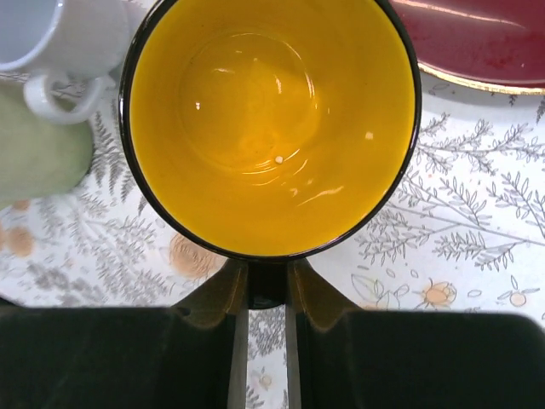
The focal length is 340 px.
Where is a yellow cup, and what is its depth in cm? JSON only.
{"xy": [269, 118], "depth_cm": 14.0}
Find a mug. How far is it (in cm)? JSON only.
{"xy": [55, 40], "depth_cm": 18.2}
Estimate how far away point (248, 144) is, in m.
0.14
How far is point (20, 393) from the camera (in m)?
0.03
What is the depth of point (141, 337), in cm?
3.3
